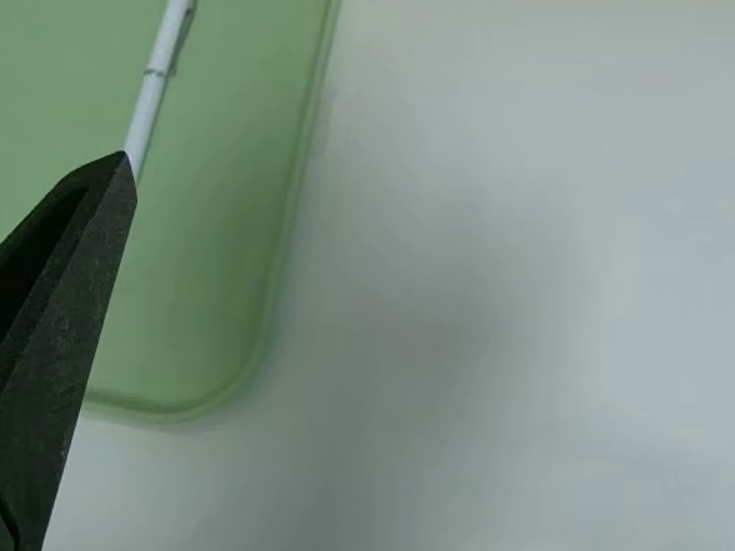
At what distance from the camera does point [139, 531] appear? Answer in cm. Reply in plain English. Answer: Point [139, 531] sits about 29.1 cm away.
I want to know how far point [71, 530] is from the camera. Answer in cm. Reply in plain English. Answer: Around 29.4 cm.
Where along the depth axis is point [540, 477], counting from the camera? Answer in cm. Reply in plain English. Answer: The camera is 27.9 cm from point [540, 477].
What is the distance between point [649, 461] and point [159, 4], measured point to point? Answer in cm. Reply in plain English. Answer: roughly 26.7 cm
